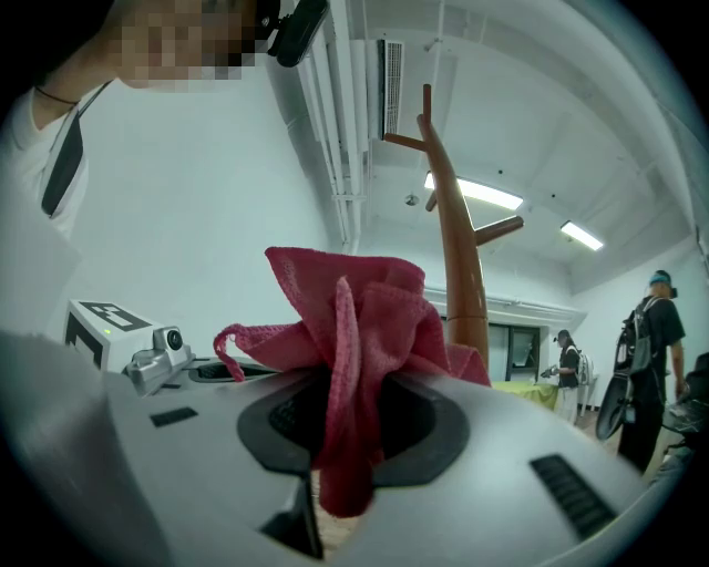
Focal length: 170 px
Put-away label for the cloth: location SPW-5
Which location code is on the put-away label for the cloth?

SPW-5

Tell me the distance between the red cloth seen at (349,316) and the pole seen at (456,244). I need it in cm. No need to be exact. Don't use digits.

twelve centimetres

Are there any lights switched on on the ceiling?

Yes, there are lit lights on the ceiling.

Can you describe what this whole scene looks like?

A wide fisheye view shows a gripper with grey and black parts holding a bunched pink-red cloth in a white-walled room. A brown stand with short branches rises behind the cloth, and someone leans in at the upper left with their face pixelated. Other people wearing backpacks stand in the background on the right.

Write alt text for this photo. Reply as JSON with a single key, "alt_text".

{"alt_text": "Fisheye view of a pink-red cloth held in a gripper, with a brown branched stand and people in a white room behind it."}

